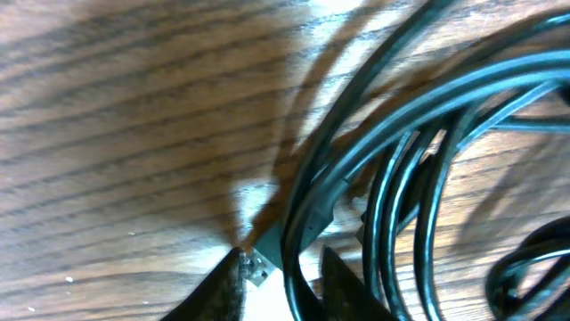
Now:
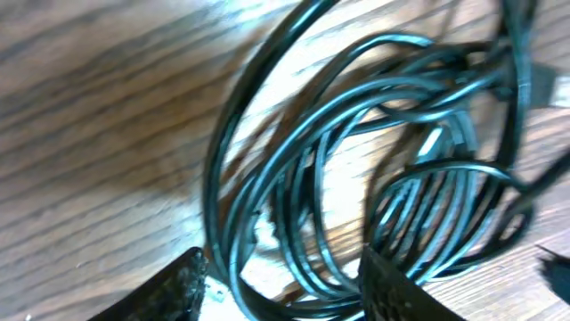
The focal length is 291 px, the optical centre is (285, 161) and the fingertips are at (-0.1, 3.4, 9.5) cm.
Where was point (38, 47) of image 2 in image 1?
out of view
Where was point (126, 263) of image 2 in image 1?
[183, 242]
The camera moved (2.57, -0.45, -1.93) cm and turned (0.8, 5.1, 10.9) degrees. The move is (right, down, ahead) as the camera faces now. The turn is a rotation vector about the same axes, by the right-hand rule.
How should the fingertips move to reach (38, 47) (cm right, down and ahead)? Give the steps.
Same point in image 1: out of view, so can't triangulate
Depth by eye ≈ 8.3 cm
Right of the camera = (x - centre x) · depth / focal length = (38 - 285) · 8.3 / 291 = -7.0 cm
Down from the camera = (y - centre y) · depth / focal length = (47 - 161) · 8.3 / 291 = -3.3 cm
From the fingertips = (right, down, depth) - fingertips = (-7.0, -3.3, 8.3) - (-0.1, 3.4, 9.5) = (-6.9, -6.7, -1.2) cm
Would closing now pinch that exact spot? no
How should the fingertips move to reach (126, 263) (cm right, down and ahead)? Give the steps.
Same point in image 1: (183, 242)
Lens distortion: small
Without the rotation = (183, 242) rotated by (-0.8, -5.1, -10.9) degrees = (171, 270)
Shift in x = 171 - 126 = 45 px
Pixels from centre = 171 - 285 = -114 px
Depth = (focal length · move right - pixels from centre · move ahead) / shift = (291 · 2.57 - (-114) · (-1.93)) / 45 = (747.87 - 220.02) / 45 = 527.85 / 45 = 11.7 cm
Right of the camera = (x - centre x) · depth / focal length = (126 - 285) · 11.7 / 291 = -6.4 cm
Down from the camera = (y - centre y) · depth / focal length = (263 - 161) · 11.7 / 291 = 4.1 cm
From the fingertips = (right, down, depth) - fingertips = (-6.4, 4.1, 11.7) - (-0.1, 3.4, 9.5) = (-6.3, 0.7, 2.2) cm
Would closing now pinch that exact spot? no
